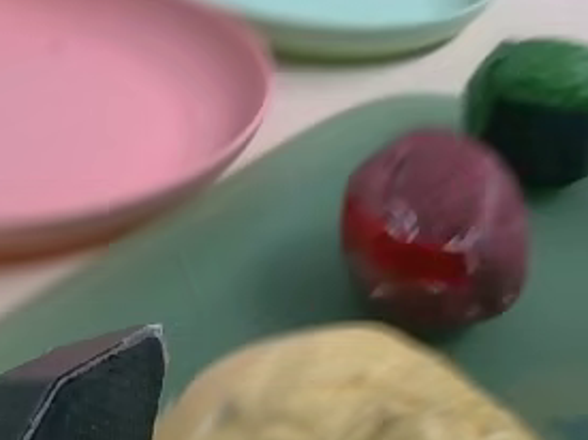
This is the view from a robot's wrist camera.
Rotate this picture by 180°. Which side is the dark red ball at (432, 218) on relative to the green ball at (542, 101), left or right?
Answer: Right.
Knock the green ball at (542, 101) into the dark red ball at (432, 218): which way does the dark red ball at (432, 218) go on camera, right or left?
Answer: Left.
